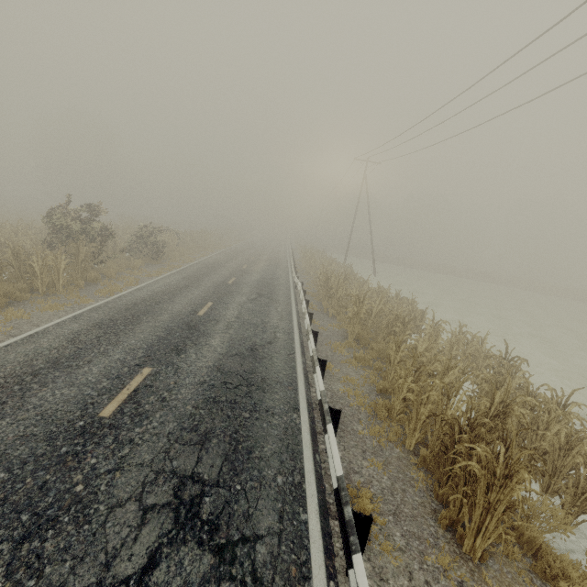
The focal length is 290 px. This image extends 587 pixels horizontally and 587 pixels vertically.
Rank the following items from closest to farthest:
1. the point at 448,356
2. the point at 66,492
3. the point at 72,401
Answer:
the point at 66,492, the point at 72,401, the point at 448,356

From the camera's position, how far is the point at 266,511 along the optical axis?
13.2 feet

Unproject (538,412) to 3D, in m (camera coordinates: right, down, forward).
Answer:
(5.21, 2.52, 6.23)

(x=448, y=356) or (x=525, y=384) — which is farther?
(x=448, y=356)

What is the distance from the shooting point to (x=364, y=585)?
265cm

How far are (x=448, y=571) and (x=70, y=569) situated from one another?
4456 millimetres

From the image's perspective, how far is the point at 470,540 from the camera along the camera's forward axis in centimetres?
406

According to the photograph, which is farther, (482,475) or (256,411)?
(256,411)

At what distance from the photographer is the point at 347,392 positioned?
306 inches

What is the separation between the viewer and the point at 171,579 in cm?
308

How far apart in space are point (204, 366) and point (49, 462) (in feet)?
11.5

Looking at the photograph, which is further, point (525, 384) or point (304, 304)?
point (304, 304)

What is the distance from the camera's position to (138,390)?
597 cm

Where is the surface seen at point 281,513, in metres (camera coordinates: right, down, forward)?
(-0.17, 3.02, 4.04)

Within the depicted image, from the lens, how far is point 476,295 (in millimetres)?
35000

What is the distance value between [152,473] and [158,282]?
11787 mm

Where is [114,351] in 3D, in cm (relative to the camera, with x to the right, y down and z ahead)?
(-447, 145, 731)

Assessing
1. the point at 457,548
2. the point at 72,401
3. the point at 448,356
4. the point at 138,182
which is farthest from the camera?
the point at 138,182

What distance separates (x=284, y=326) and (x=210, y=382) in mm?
5065

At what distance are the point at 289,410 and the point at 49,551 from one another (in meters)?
4.07
